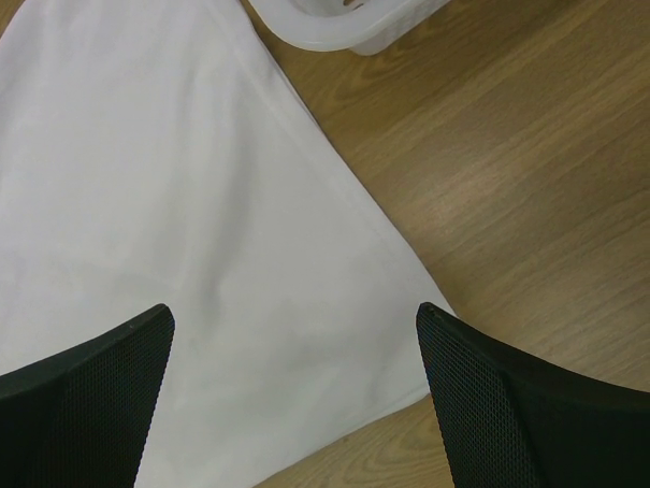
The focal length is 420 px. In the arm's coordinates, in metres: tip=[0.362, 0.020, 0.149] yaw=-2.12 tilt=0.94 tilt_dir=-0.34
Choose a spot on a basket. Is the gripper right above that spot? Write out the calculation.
Basket: pixel (364, 26)
Where the gripper would land: (357, 296)
Error right in the picture ≈ 0.024 m
Error up in the picture ≈ 0.116 m
Picture right, in the arm's axes = (cos(yaw), sin(yaw)) = (cos(-2.12), sin(-2.12)) = (-0.522, -0.853)
Picture up, in the arm's axes = (-sin(yaw), cos(yaw)) = (0.853, -0.522)
Move = error right × picture right + error up × picture up = 0.024 × (-0.522, -0.853) + 0.116 × (0.853, -0.522) = (0.086, -0.081) m
Goal = tip + move = (0.362, 0.020) + (0.086, -0.081) = (0.448, -0.061) m
Length of the move = √(0.086² + (-0.081)²) = 0.118 m
Lined up (within 0.02 m)? 0.118 ≥ 0.02, so no
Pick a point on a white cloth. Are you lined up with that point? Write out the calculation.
White cloth: pixel (147, 164)
Where the gripper would land: (357, 296)
Error right in the picture ≈ -0.158 m
Error up in the picture ≈ 0.100 m
Picture right, in the arm's axes = (cos(yaw), sin(yaw)) = (cos(-2.12), sin(-2.12)) = (-0.522, -0.853)
Picture up, in the arm's axes = (-sin(yaw), cos(yaw)) = (0.853, -0.522)
Move = error right × picture right + error up × picture up = -0.158 × (-0.522, -0.853) + 0.100 × (0.853, -0.522) = (0.168, 0.083) m
Goal = tip + move = (0.362, 0.020) + (0.168, 0.083) = (0.530, 0.103) m
Length of the move = √(0.168² + 0.083²) = 0.187 m
Lined up (within 0.02 m)? 0.187 ≥ 0.02, so no
